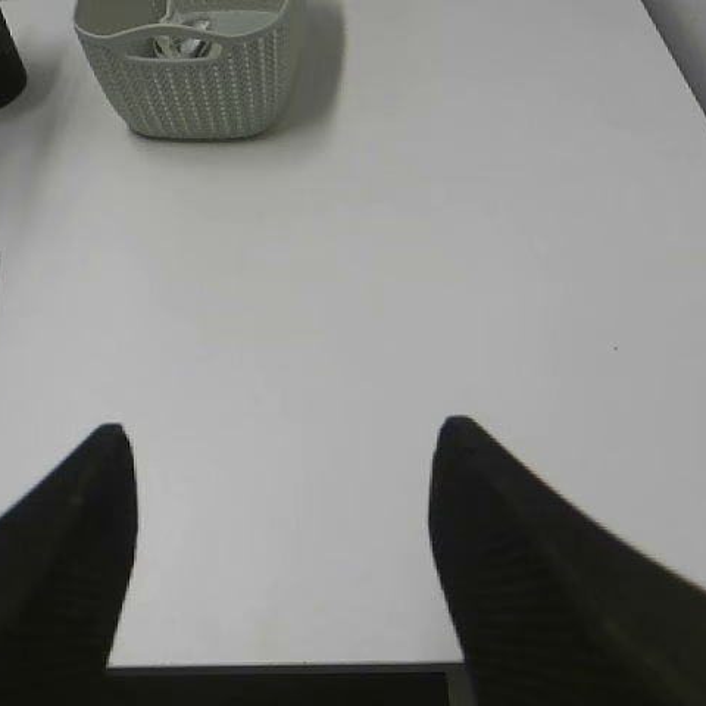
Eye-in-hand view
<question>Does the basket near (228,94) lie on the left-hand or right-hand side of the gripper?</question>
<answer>Left</answer>
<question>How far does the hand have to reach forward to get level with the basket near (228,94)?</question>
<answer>16.2 in</answer>
